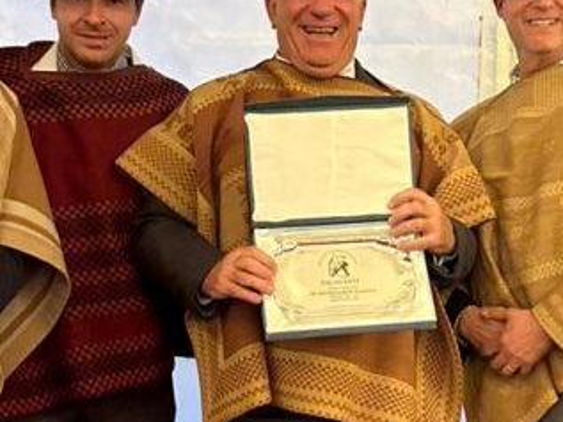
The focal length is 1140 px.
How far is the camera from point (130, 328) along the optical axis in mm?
2478

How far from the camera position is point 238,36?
3.38 m

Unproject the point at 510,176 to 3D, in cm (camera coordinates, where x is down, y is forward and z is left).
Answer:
(-7, 242, -49)

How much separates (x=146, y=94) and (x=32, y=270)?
538 mm

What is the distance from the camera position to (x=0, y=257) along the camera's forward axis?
2.09m

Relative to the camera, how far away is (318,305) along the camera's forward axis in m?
2.09

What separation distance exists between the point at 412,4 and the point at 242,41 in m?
0.51

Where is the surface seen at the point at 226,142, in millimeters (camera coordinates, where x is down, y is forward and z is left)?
(-137, 2293, 110)

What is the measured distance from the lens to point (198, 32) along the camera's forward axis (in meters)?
3.37

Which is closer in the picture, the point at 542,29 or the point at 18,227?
the point at 18,227

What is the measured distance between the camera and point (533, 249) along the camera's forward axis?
2.37 metres

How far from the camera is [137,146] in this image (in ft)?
7.79

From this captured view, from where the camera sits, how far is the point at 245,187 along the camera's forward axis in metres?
2.21

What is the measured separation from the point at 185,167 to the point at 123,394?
1.77 ft

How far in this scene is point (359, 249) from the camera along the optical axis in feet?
6.98

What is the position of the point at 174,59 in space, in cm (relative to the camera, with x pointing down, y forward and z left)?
(-45, 338, 31)

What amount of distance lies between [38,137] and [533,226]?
108 cm

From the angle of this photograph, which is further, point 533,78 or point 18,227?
point 533,78

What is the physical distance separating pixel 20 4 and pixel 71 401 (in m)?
1.37

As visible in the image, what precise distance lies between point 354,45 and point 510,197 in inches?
18.2

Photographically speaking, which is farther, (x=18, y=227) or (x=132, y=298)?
(x=132, y=298)
